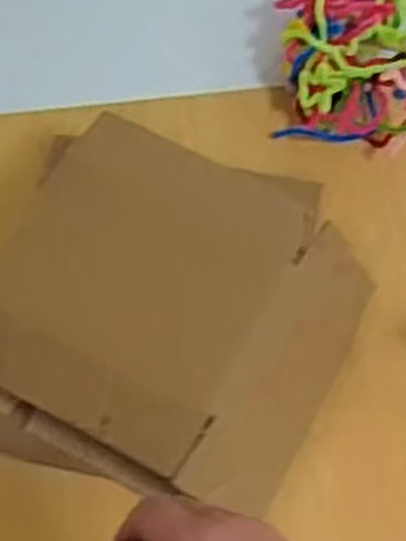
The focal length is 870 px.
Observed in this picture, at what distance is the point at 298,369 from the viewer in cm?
68.9

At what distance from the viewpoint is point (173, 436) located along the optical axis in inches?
24.69

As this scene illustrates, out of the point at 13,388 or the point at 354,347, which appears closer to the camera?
the point at 13,388

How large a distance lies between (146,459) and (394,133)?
0.414 m

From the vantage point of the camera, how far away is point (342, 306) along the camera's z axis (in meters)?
0.714

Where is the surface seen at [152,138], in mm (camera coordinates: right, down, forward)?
(-41, -105, 718)

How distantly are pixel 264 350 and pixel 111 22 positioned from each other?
41.3cm

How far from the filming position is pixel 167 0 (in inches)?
35.78

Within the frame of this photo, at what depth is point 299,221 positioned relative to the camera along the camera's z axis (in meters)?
0.704

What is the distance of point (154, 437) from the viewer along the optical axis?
0.628 metres

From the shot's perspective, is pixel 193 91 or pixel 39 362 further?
pixel 193 91

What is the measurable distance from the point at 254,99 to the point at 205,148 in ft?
0.245

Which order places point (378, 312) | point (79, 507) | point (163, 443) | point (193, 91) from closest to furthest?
point (163, 443), point (79, 507), point (378, 312), point (193, 91)

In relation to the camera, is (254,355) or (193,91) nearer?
(254,355)

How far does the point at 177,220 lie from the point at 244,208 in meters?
0.054

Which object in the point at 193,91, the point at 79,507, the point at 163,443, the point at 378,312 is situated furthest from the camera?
the point at 193,91

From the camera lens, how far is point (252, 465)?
2.180 feet

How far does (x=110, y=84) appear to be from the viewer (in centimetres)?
89.8

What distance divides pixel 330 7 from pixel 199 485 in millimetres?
476

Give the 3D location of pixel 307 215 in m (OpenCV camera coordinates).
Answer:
(0.083, -0.042, 0.709)

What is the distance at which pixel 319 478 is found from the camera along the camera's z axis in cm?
69.3

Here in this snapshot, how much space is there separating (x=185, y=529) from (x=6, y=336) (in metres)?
0.272

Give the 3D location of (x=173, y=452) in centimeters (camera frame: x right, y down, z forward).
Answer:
(-2.1, 13.3, 62.5)
